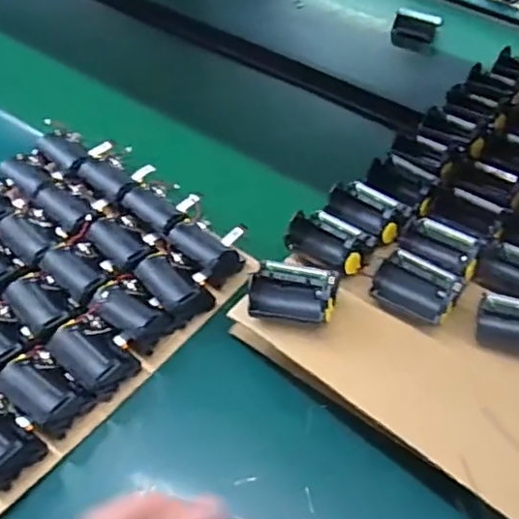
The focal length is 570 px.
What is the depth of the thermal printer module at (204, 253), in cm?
56.9
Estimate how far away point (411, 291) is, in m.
0.474
